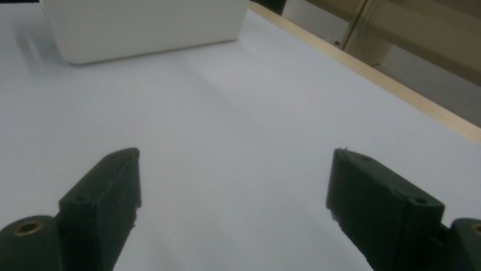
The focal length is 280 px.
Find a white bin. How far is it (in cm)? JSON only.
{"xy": [139, 22], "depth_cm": 33.6}
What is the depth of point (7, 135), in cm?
24.6
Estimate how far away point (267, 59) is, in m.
0.413
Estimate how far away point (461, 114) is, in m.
1.692
